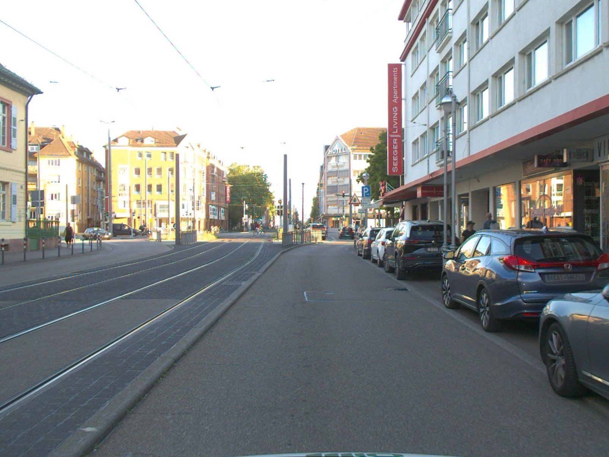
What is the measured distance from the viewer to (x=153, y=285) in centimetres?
1537

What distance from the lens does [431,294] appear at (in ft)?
45.8

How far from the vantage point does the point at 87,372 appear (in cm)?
627

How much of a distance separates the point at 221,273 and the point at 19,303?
786 cm

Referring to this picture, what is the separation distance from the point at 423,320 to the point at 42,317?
6216 mm

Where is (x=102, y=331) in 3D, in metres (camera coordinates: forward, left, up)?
(8.69, 2.82, -1.37)

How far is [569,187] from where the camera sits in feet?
52.9

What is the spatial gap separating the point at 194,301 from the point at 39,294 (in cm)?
402

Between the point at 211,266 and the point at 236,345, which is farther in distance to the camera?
the point at 211,266

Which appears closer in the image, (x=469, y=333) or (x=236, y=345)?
(x=236, y=345)

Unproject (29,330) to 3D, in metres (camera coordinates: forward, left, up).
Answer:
(8.73, 3.84, -1.36)

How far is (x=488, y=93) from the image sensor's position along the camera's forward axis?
23013mm

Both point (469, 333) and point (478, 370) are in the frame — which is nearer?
point (478, 370)

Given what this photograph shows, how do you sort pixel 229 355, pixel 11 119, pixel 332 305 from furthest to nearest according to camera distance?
pixel 11 119 → pixel 332 305 → pixel 229 355

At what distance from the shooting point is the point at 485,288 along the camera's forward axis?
9419mm

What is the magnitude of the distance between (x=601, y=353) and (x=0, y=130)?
3364cm

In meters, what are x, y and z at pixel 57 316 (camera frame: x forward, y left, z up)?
(10.08, 4.00, -1.36)

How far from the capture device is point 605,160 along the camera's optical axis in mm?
13905

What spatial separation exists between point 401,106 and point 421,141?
251 inches

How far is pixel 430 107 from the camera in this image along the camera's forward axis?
113 ft

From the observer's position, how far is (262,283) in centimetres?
1660

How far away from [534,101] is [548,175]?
94.7 inches

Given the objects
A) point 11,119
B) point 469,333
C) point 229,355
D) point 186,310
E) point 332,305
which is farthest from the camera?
point 11,119
